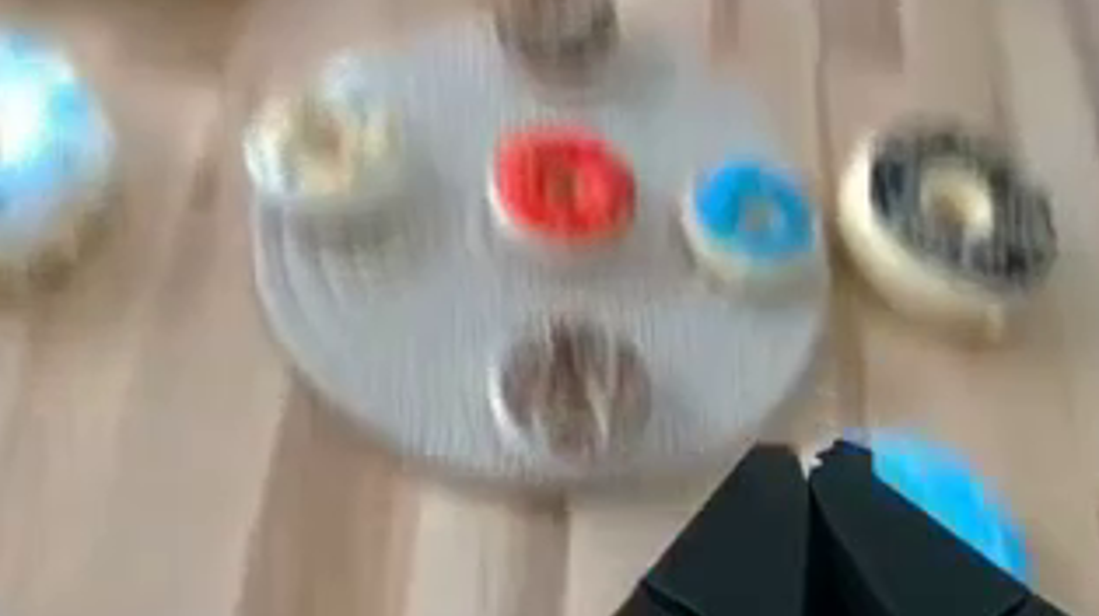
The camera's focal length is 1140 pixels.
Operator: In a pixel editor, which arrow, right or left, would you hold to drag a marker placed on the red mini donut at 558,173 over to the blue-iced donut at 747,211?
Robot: Right.
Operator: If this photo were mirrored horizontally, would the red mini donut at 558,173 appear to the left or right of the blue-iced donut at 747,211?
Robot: Right.
